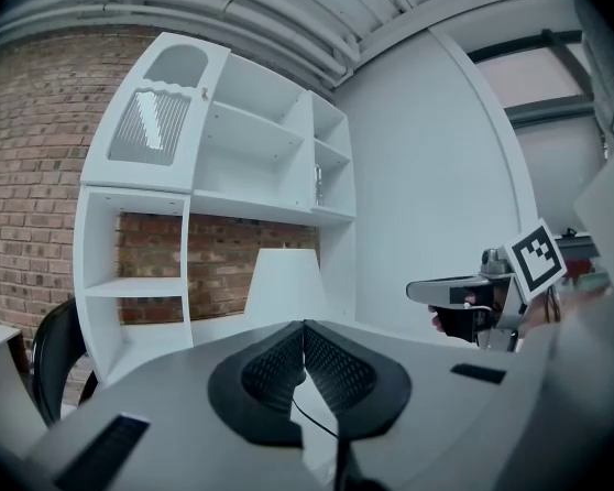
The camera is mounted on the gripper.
How far from the camera would you say the surface at x=241, y=182 is?
[A] 67 cm
[B] 131 cm
[C] 256 cm
-> A
I want to know how far the surface at x=241, y=182 is from the surface at x=183, y=339.
[A] 68 cm
[B] 34 cm
-> A
At what distance from the camera does the surface at x=379, y=185 appear?
[A] 102 cm
[B] 171 cm
[C] 61 cm
[D] 287 cm
-> A
Estimate depth: the surface at x=254, y=140.
[A] 59 cm
[B] 27 cm
-> A
the depth at the surface at x=397, y=162?
[A] 136 cm
[B] 91 cm
-> B
Need depth of the surface at x=183, y=339 from the camera.
[A] 100 cm
[B] 48 cm
-> B
Depth estimate for the surface at x=365, y=265, please.
[A] 76 cm
[B] 110 cm
-> B
